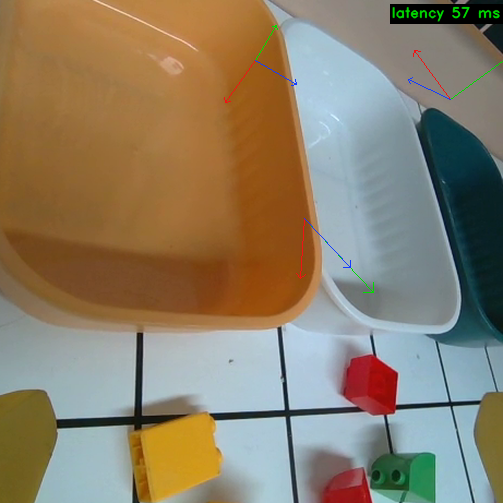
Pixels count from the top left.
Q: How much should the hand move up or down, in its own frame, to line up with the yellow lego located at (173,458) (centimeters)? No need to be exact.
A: down: 10 cm
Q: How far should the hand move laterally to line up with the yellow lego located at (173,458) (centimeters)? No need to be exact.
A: left: 4 cm
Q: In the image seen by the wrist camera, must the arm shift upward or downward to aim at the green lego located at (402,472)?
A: down
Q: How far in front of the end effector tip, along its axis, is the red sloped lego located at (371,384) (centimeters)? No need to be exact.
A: approximately 16 cm
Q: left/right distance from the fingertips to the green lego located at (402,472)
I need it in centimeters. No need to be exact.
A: right: 9 cm
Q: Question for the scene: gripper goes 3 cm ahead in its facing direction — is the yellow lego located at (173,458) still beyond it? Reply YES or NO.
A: YES
